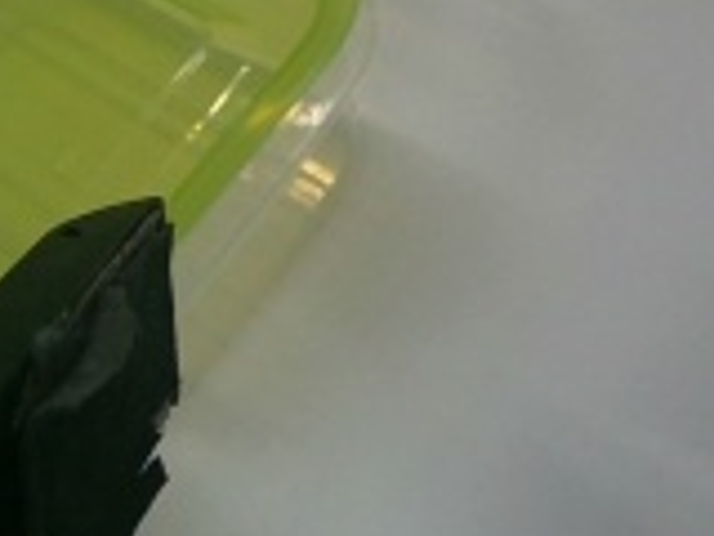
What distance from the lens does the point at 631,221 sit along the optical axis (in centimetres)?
18.2

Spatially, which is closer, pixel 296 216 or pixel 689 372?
pixel 689 372

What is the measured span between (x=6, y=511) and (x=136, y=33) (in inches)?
6.76

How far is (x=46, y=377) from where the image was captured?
0.074 metres

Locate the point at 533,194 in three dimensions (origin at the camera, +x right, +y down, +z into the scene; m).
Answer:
(0.035, -0.015, 0.190)

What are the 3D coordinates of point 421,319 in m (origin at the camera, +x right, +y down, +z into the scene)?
(0.013, 0.010, 0.187)

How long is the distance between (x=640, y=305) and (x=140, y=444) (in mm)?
112

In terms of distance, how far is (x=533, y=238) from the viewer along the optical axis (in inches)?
7.34

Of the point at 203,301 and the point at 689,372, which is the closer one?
the point at 689,372

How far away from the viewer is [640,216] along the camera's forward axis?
181 mm

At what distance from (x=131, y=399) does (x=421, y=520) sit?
0.314 feet

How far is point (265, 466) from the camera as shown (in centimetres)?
18.5

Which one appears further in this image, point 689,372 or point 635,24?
point 635,24

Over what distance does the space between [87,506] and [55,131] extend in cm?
15.9

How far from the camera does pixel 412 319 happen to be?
18.8 centimetres

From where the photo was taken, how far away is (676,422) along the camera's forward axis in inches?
6.47

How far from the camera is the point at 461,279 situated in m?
0.188

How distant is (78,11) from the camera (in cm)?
22.9

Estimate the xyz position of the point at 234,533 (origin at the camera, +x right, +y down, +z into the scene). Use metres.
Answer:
(-0.022, 0.048, 0.181)

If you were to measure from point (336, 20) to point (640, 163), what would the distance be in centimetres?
6.8

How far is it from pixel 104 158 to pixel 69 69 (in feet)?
0.084
